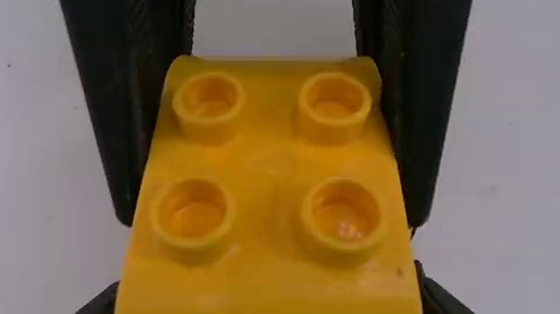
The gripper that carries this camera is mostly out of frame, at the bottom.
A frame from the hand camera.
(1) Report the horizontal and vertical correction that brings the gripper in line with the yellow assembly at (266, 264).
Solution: left 1 mm, then up 36 mm
